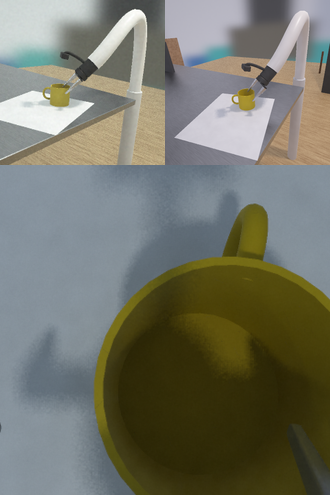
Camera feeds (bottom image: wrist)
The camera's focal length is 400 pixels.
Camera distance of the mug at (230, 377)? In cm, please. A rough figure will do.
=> 21 centimeters.
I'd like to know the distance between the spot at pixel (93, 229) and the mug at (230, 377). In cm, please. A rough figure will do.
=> 11 centimeters.
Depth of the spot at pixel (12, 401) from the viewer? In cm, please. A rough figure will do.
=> 21 centimeters.
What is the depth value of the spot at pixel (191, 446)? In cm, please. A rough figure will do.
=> 21 centimeters.
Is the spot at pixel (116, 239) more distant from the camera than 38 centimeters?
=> No.
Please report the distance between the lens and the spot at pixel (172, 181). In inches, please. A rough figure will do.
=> 9 inches.
